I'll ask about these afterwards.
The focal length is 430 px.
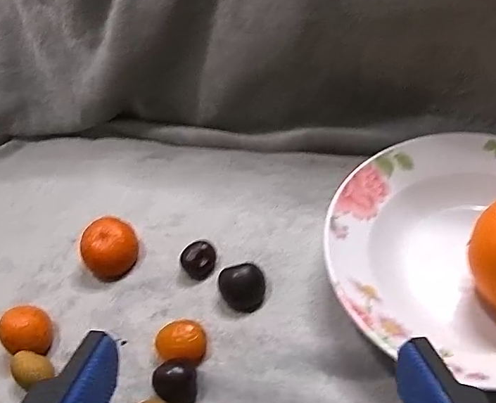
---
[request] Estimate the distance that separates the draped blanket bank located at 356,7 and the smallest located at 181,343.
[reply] 0.224 m.
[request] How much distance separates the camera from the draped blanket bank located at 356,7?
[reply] 0.249 m.
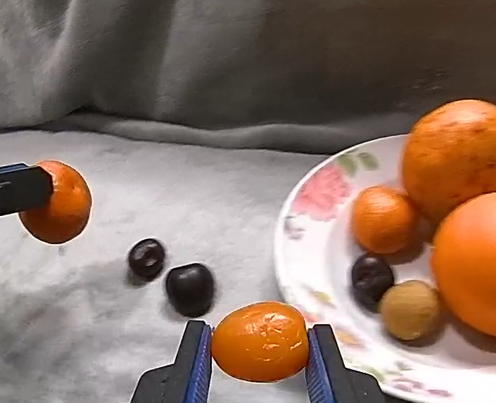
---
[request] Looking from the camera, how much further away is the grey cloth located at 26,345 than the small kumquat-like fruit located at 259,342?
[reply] 0.112 m.
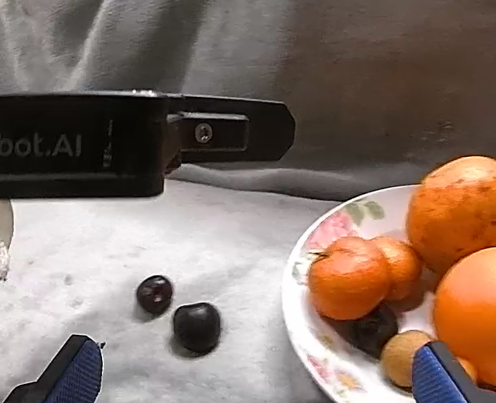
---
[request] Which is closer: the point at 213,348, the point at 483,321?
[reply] The point at 483,321.
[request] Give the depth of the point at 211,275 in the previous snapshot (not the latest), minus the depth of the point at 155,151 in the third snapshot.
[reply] 0.149 m.
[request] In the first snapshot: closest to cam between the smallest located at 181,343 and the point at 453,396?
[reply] The point at 453,396.
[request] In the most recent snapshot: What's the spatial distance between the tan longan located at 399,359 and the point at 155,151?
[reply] 0.154 m.
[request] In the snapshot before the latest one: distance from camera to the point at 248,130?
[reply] 0.336 m.
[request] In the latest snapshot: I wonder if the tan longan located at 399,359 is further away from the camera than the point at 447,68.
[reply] No.
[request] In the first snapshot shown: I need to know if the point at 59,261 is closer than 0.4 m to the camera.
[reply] Yes.
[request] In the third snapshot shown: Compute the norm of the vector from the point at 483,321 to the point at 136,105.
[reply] 0.158 m.
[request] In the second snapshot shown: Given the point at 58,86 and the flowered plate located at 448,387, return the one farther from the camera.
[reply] The point at 58,86.
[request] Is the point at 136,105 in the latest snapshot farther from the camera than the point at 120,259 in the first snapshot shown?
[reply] No.
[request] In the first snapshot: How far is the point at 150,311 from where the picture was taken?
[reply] 0.253 m.
